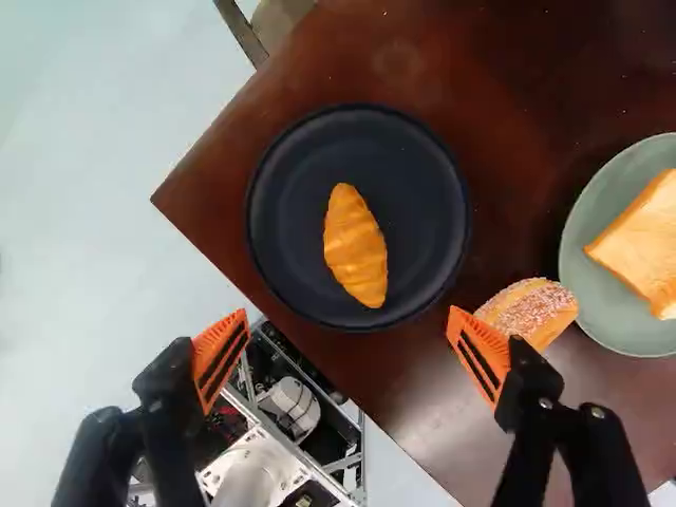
Laying a cloth over one half of the frame, right or left, which half leaves the green plate at pixel x=601, y=218 uncovered? left
If the dark plate at pixel x=424, y=170 were laid flat and centered on top of the croissant, would it overhang the edges? yes
